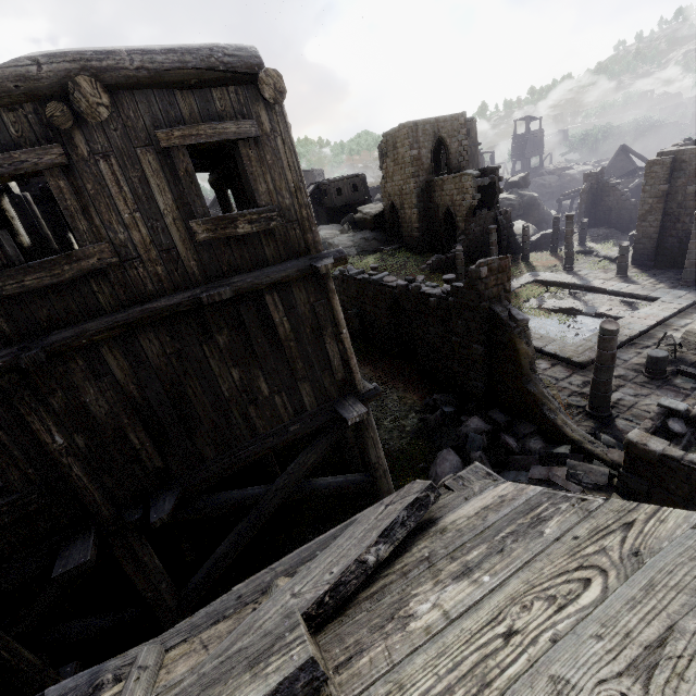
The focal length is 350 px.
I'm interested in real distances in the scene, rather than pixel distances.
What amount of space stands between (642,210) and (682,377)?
50.1 ft

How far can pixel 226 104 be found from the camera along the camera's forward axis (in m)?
4.79

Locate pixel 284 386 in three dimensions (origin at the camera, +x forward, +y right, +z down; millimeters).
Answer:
(6273, -1147, 696)

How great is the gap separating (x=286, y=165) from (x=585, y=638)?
5.87m

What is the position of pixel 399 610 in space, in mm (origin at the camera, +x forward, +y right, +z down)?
(1779, 264, 1343)

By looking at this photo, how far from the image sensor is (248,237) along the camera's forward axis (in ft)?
17.6

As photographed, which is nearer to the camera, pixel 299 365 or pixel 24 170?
pixel 24 170

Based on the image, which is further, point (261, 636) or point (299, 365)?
point (299, 365)

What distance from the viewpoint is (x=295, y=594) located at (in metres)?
2.08

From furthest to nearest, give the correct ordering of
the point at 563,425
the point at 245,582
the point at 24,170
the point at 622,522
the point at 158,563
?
1. the point at 563,425
2. the point at 158,563
3. the point at 24,170
4. the point at 245,582
5. the point at 622,522

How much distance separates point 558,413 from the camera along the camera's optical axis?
10039 mm

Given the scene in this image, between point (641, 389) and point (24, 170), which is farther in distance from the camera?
point (641, 389)

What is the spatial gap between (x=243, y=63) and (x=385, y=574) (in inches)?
239

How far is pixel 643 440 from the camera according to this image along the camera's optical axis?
750 cm

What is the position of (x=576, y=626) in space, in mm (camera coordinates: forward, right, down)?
(1229, 809, 986)

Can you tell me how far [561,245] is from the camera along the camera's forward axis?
32.2m

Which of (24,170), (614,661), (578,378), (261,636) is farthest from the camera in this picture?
(578,378)

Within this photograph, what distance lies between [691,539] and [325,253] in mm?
5371

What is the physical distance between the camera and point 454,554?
2082mm

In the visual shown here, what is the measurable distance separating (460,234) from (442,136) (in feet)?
29.5

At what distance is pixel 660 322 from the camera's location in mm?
16031

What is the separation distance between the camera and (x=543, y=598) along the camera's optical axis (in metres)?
1.49

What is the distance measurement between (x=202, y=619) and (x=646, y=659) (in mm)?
2566
